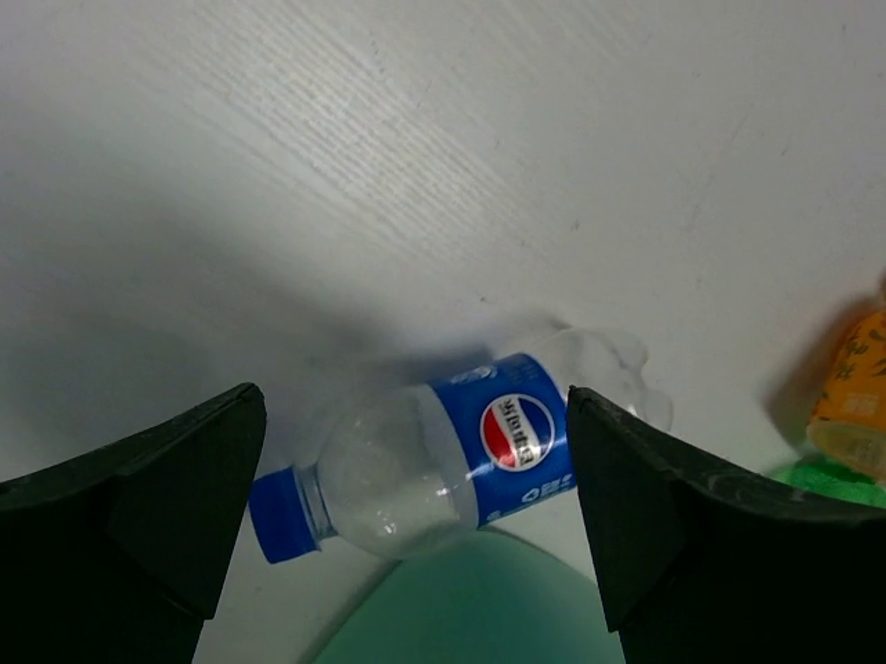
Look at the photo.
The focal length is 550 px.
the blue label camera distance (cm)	19
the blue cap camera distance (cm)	18
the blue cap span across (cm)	2
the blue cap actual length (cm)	3
